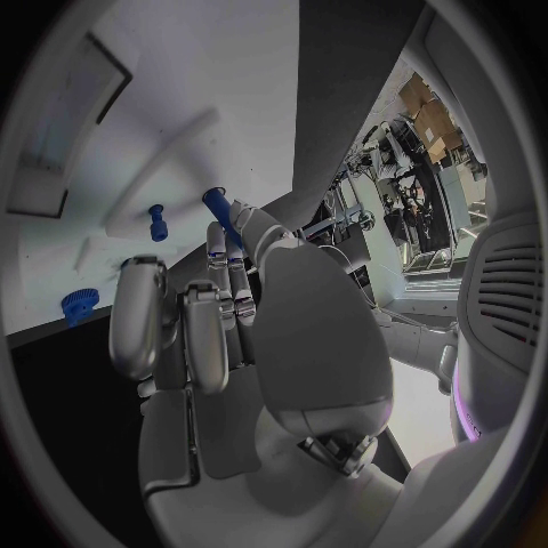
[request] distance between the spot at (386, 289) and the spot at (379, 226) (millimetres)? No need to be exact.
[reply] 1152 mm.
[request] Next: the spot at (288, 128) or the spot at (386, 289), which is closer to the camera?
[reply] The spot at (288, 128).
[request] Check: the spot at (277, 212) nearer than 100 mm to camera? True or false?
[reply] False.
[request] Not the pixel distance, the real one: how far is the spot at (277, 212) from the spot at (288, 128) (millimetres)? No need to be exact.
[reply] 198 mm.
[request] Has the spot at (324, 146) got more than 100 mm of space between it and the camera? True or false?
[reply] True.
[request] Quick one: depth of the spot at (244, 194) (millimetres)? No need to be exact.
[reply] 160 mm.
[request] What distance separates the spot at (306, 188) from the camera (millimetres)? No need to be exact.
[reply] 250 mm.
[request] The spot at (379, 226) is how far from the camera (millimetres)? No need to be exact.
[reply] 2734 mm.
